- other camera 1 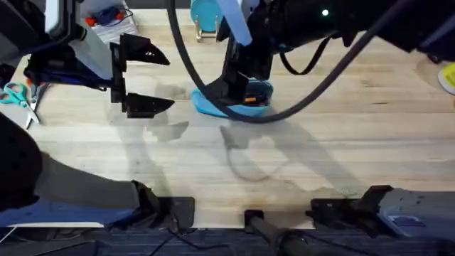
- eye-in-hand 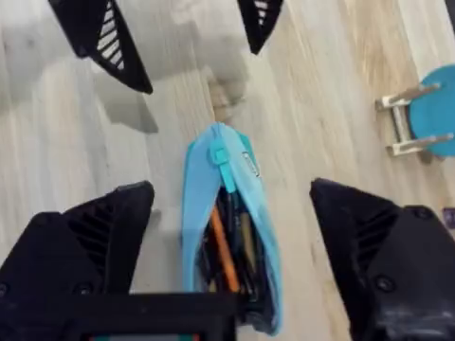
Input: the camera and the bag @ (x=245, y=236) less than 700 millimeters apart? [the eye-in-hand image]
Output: Yes.
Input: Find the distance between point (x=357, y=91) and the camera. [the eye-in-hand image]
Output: It's about 491 millimeters away.
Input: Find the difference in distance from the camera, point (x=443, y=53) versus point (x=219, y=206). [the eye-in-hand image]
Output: Close to 142 millimeters.
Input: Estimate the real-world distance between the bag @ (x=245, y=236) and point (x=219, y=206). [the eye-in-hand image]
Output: About 46 millimeters.
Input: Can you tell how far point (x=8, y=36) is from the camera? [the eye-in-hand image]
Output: 404 millimeters or so.
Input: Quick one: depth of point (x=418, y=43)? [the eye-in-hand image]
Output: 523 millimeters from the camera.
